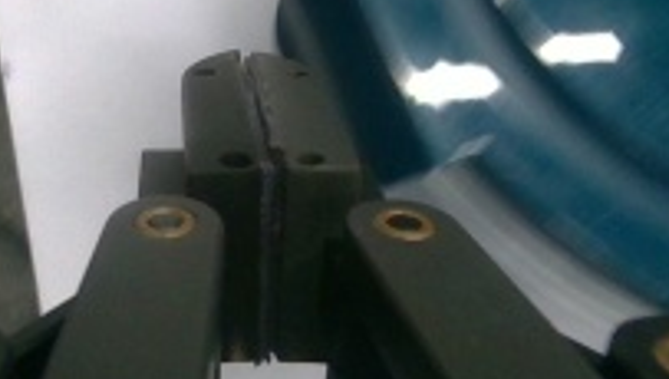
Comparing how far the surface at x=321, y=93 and the surface at x=74, y=364 are from the camera, the nearer is the surface at x=74, y=364.
The z-distance from the camera to the surface at x=271, y=304 is 3.6 inches.
From the camera's viewpoint, the farther of the surface at x=133, y=327 and the surface at x=77, y=186 is the surface at x=77, y=186.
